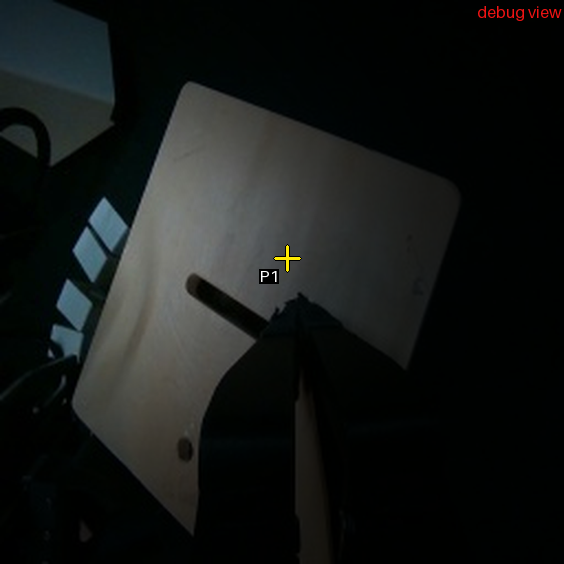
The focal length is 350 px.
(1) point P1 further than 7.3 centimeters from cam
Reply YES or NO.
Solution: YES
